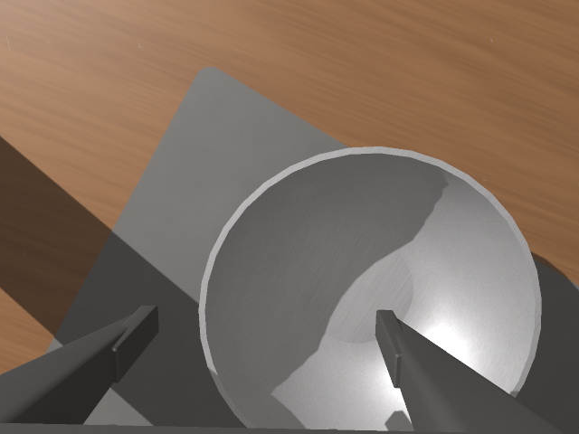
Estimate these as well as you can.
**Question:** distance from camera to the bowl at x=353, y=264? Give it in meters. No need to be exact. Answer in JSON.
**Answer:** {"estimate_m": 0.24}

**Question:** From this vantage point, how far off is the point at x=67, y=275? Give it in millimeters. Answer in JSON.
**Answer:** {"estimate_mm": 256}

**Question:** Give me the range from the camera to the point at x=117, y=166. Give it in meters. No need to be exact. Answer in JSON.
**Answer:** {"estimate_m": 0.25}

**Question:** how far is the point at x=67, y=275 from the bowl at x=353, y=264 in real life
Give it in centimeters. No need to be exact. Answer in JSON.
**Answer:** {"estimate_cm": 17}

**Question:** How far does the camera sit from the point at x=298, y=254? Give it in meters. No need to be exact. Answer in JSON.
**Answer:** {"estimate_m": 0.24}

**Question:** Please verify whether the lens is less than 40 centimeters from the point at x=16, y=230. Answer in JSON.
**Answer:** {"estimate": true}

